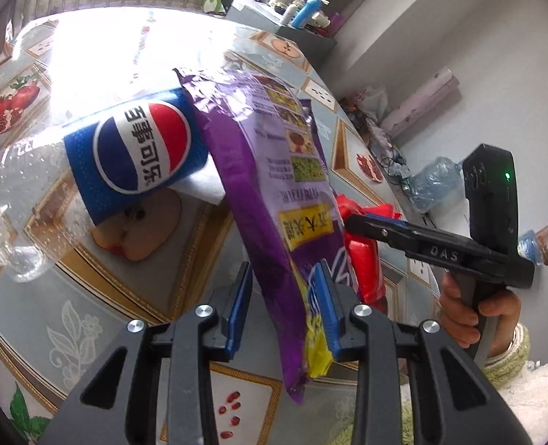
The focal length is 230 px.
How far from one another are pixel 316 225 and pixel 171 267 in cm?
9.2

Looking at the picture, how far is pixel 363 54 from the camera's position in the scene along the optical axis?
1025mm

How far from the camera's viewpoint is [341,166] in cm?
26.6

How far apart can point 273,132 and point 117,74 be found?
20.8 centimetres

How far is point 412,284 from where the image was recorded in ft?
0.794

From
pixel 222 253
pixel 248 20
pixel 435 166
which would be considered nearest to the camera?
pixel 222 253

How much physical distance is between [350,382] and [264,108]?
0.209m

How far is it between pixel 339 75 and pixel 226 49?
4.039 feet

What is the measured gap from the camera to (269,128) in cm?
10.7

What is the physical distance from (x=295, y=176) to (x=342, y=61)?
1.470 metres

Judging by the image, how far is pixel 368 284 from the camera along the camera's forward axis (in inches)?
7.64

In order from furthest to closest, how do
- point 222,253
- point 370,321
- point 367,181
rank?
point 367,181 > point 222,253 > point 370,321

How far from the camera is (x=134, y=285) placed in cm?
11.8

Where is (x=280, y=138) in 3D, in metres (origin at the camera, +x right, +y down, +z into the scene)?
(0.003, -0.043, 0.113)

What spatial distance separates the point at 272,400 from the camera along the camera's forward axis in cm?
12.2

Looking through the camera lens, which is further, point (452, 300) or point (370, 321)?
point (452, 300)

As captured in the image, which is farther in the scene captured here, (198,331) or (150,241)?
(150,241)

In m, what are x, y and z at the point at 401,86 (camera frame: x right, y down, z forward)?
(0.992, -1.062, 1.373)

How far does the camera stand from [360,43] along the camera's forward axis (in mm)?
1005

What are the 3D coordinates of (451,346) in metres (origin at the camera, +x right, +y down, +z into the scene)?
(0.054, 0.040, 0.048)

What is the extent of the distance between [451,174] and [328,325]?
158.2cm

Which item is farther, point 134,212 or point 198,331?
point 134,212

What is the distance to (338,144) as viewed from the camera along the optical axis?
0.287 metres
